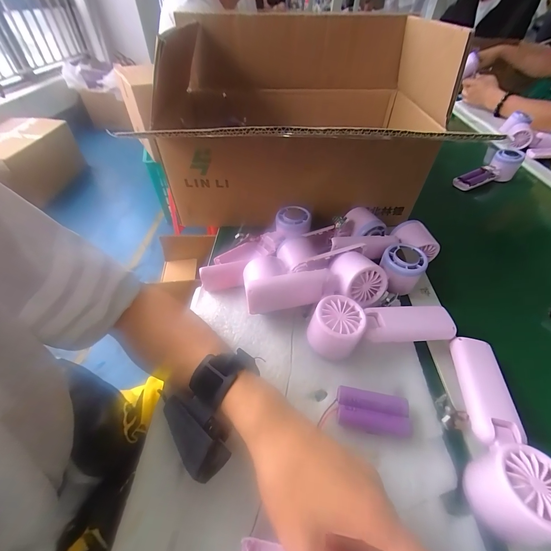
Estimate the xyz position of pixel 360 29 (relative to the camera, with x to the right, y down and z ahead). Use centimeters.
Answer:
(14.9, -43.1, 45.7)

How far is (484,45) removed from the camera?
110.2 cm

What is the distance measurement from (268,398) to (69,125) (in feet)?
8.496

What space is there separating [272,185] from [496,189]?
57.2cm

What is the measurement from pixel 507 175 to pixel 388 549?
30.49 inches

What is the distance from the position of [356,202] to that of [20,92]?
2730 millimetres

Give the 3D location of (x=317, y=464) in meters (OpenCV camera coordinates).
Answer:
(0.027, 0.123, 0.169)

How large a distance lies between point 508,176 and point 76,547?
96.5cm

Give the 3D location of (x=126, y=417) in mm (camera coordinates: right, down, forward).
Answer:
(-199, 191, 350)

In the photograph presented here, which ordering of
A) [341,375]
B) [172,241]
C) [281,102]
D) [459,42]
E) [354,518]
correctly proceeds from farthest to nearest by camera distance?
[172,241], [281,102], [459,42], [341,375], [354,518]

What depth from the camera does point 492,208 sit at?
107.8cm

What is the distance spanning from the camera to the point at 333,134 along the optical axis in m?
0.265

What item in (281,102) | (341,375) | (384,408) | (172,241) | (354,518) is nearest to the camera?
(354,518)

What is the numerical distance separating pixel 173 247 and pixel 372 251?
2.122 feet

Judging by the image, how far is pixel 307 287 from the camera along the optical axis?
0.985 ft

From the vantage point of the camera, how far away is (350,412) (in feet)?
0.819

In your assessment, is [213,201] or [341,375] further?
[213,201]

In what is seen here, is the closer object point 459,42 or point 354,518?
point 354,518

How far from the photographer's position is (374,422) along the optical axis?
0.804ft

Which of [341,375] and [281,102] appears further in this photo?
[281,102]

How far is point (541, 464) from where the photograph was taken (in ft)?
0.658

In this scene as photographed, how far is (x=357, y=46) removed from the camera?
0.505 metres

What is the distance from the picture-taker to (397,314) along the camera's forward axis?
30.5 cm
